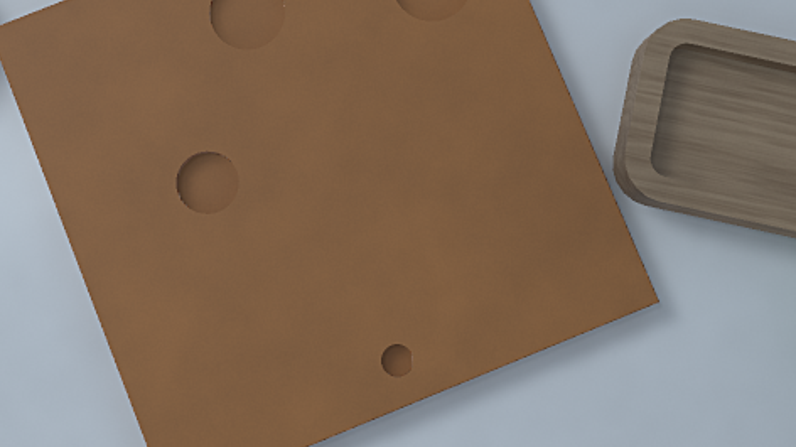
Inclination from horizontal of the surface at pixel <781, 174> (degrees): 0
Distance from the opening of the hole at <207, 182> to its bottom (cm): 0.4
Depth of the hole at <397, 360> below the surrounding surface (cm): 0.5
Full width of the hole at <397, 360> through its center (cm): 1.1
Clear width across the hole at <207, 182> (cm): 2.3
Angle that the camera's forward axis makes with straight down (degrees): 5
